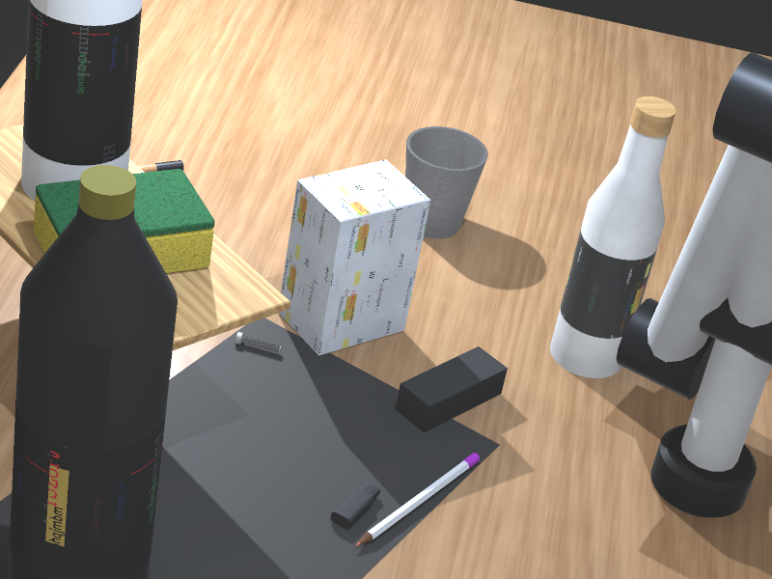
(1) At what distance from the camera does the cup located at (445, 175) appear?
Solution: 1.48m
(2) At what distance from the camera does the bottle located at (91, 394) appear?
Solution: 0.99m
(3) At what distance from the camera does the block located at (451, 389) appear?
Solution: 1.32m
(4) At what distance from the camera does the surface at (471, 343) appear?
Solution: 1.42m
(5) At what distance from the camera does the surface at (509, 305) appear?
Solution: 1.47m
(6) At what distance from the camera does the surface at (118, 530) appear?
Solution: 1.06m
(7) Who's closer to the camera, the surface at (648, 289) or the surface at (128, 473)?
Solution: The surface at (128, 473)
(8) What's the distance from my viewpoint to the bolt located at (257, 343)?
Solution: 1.36m
